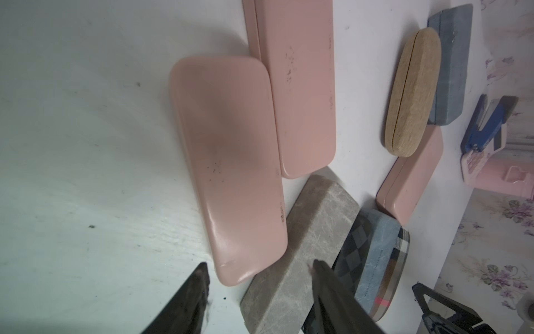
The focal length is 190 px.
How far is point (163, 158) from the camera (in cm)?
13.8
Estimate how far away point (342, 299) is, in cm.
6.9
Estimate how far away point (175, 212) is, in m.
0.149
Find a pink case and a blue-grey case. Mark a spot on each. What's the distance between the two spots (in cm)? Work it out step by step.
Pink case: at (219, 88), depth ≈ 12.5 cm
Blue-grey case: at (449, 22), depth ≈ 26.6 cm
Gap across the image ≈ 32.7 cm
Depth gap = 26.6 − 12.5 = 14.1 cm
Total distance = √(gap across the image² + depth gap²) = √(32.7² + 14.1²) = 35.6 cm
